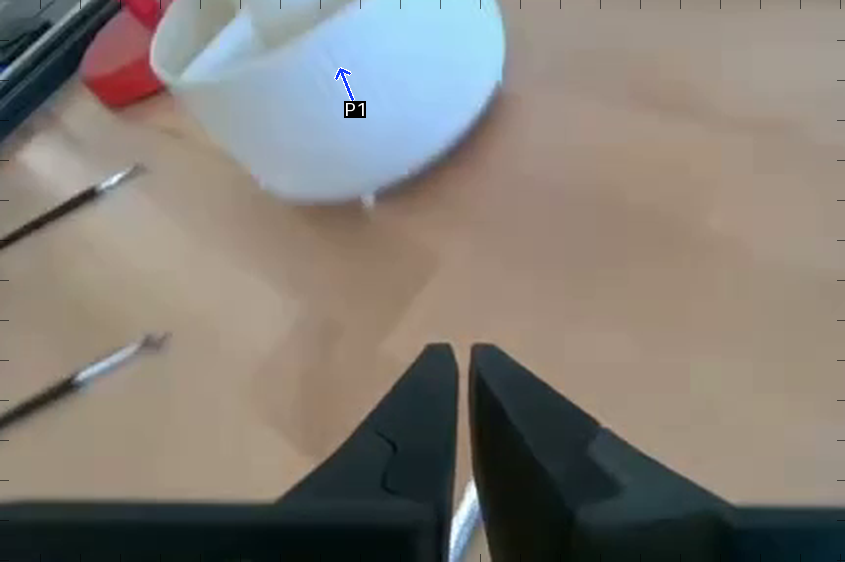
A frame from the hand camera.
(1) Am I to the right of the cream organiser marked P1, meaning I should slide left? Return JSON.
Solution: {"estimate": true}
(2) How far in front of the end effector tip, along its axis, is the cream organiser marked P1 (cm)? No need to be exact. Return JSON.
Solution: {"estimate_cm": 16}
